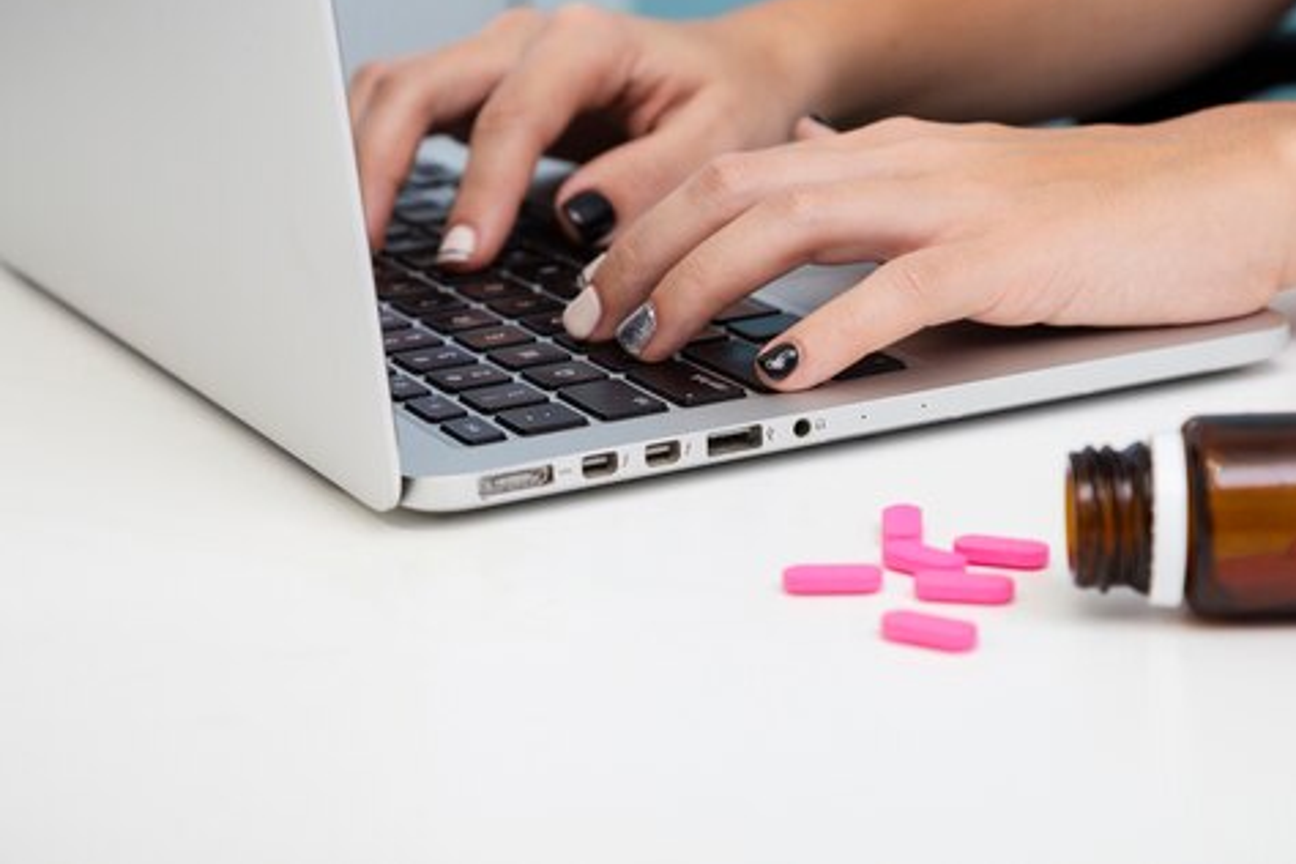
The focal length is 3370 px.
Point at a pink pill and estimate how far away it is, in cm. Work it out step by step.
Position in the image: (832, 578)
Endpoints: (786, 581), (884, 575)
Size in pixels = sqrt((884 - 786)^2 + (581 - 575)^2) = 98 px
True size ≈ 1.9 cm
Distance from the camera = focal length * true size / size in pixels = 3370 * 1.9 / 98 = 65.3 cm
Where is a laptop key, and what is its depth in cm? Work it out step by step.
Position in the image: (684, 384)
Endpoints: (627, 373), (742, 395)
Size in pixels = sqrt((742 - 627)^2 + (395 - 373)^2) = 117 px
True size ≈ 2.6 cm
Distance from the camera = focal length * true size / size in pixels = 3370 * 2.6 / 117 = 74.9 cm
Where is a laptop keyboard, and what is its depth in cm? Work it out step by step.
Position in the image: (523, 340)
Endpoints: (381, 302), (900, 367)
Size in pixels = sqrt((900 - 381)^2 + (367 - 302)^2) = 523 px
True size ≈ 12.1 cm
Distance from the camera = focal length * true size / size in pixels = 3370 * 12.1 / 523 = 78.0 cm
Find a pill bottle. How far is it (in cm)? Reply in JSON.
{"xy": [1256, 515], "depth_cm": 60.9}
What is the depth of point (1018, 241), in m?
0.766
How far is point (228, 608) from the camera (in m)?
0.652
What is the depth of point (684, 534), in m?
0.684
